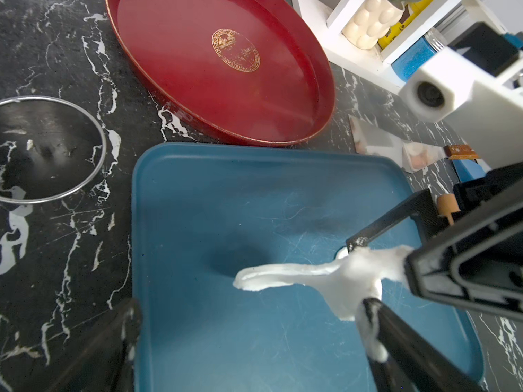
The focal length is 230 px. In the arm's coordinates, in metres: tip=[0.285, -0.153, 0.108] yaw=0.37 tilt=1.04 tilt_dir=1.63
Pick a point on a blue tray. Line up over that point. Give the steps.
Blue tray: pixel (232, 207)
Spot straight below the gripper: (191, 311)
Offset right in the picture ≈ 0.028 m
Offset up in the picture ≈ 0.081 m
Picture right, in the arm's axes = (cos(yaw), sin(yaw)) = (cos(0.37), sin(0.37)) = (0.932, 0.362)
Picture up, in the arm's axes = (-sin(yaw), cos(yaw)) = (-0.362, 0.932)
Move = offset right · picture right + offset up · picture up = 0.028 · (0.932, 0.362) + 0.081 · (-0.362, 0.932) = (-0.003, 0.086) m
Goal = tip + move = (0.285, -0.153) + (-0.003, 0.086) = (0.282, -0.067) m
Distance to move = √((-0.003)² + 0.086²) = 0.086 m
Already lined up (within 0.02 m)? 0.086 ≥ 0.02, so no
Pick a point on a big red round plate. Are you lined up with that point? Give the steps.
Big red round plate: pixel (228, 57)
Spot straight below the gripper: (191, 311)
Offset right in the picture ≈ 0.014 m
Offset up in the picture ≈ 0.272 m
Picture right, in the arm's axes = (cos(yaw), sin(yaw)) = (cos(0.37), sin(0.37)) = (0.932, 0.362)
Picture up, in the arm's axes = (-sin(yaw), cos(yaw)) = (-0.362, 0.932)
Move = offset right · picture right + offset up · picture up = 0.014 · (0.932, 0.362) + 0.272 · (-0.362, 0.932) = (-0.085, 0.259) m
Goal = tip + move = (0.285, -0.153) + (-0.085, 0.259) = (0.200, 0.106) m
Distance to move = √((-0.085)² + 0.259²) = 0.273 m
Lined up (within 0.02 m)? 0.273 ≥ 0.02, so no
